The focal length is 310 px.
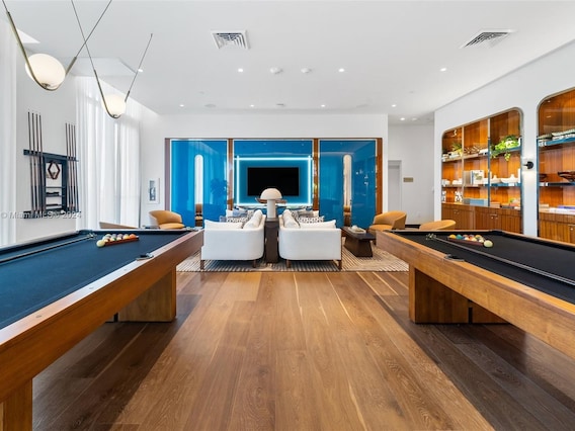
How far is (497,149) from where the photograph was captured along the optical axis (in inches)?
228

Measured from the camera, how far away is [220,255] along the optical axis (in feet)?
16.2

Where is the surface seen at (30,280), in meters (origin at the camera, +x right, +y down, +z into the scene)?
(-1.33, 0.34, 1.53)

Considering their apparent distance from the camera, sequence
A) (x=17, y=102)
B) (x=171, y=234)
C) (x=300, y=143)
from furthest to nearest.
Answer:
(x=300, y=143) → (x=17, y=102) → (x=171, y=234)

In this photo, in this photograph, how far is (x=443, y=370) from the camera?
7.03 feet

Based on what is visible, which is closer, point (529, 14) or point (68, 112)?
point (529, 14)

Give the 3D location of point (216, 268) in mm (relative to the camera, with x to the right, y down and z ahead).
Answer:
(-1167, 864, 4940)

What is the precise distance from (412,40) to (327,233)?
9.51ft

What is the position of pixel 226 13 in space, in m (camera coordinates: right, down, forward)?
(-0.70, -2.28, 3.45)

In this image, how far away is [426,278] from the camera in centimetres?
297

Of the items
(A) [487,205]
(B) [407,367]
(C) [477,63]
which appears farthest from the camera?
(A) [487,205]

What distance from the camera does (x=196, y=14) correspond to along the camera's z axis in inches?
137

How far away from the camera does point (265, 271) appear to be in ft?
15.7

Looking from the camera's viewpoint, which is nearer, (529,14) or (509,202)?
(529,14)

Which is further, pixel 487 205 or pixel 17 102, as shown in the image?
pixel 487 205

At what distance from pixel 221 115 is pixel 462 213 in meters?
6.20

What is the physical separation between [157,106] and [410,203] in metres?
7.75

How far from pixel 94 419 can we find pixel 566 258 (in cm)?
311

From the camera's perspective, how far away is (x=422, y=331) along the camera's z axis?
2.79 meters

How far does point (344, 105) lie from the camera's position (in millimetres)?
7246

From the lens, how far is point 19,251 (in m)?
2.23

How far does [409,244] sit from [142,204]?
7.24 meters

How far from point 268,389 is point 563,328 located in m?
1.51
